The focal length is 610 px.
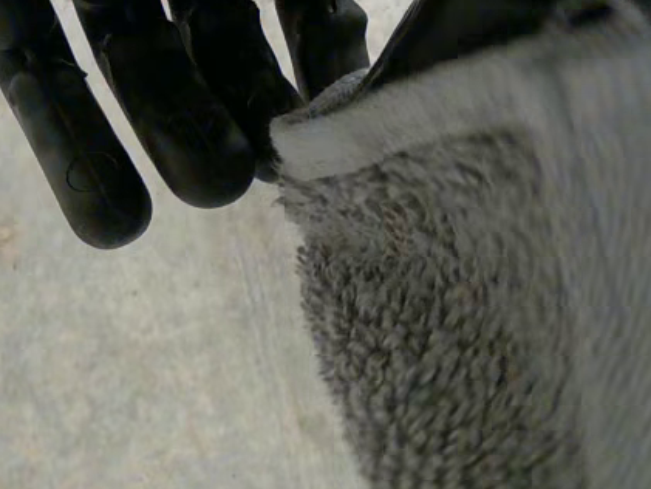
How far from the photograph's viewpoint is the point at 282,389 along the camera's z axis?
71.1 centimetres

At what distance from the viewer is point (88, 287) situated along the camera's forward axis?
0.622 meters

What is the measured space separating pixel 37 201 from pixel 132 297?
0.139 m

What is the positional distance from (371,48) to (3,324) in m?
0.539

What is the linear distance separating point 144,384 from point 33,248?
18.5cm

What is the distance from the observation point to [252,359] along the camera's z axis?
0.697 meters

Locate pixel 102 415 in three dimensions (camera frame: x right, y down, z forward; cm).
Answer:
(-23.4, 18.0, 62.3)

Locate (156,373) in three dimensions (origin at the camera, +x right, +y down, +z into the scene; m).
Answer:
(-0.183, 0.140, 0.649)

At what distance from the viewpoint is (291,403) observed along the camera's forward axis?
0.716 meters

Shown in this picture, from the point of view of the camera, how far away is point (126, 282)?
0.638 m

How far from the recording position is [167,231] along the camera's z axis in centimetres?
66.0

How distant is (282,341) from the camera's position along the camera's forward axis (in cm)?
71.3

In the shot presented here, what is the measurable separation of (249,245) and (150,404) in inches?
8.14

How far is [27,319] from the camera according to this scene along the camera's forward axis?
23.41 inches

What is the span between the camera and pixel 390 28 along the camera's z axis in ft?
2.587

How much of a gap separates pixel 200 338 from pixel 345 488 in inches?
10.31

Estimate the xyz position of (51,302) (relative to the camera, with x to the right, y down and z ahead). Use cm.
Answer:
(-28.1, 6.0, 60.5)

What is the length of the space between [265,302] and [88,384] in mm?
212
